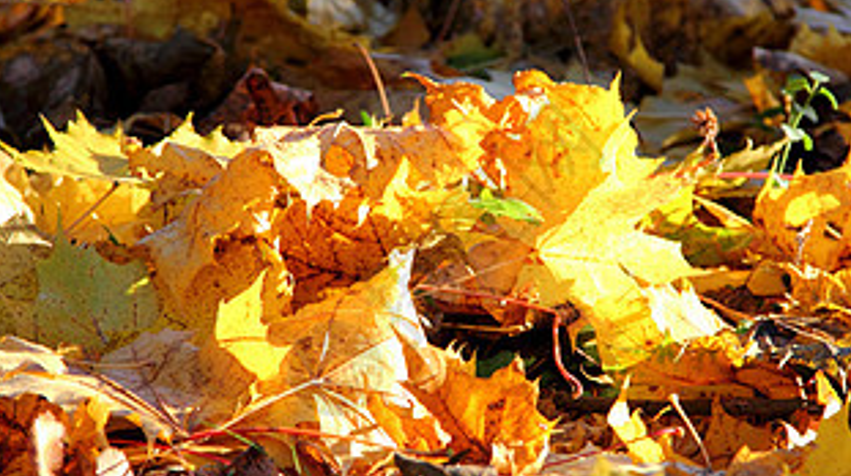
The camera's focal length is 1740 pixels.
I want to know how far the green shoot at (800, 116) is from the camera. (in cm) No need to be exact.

70 centimetres

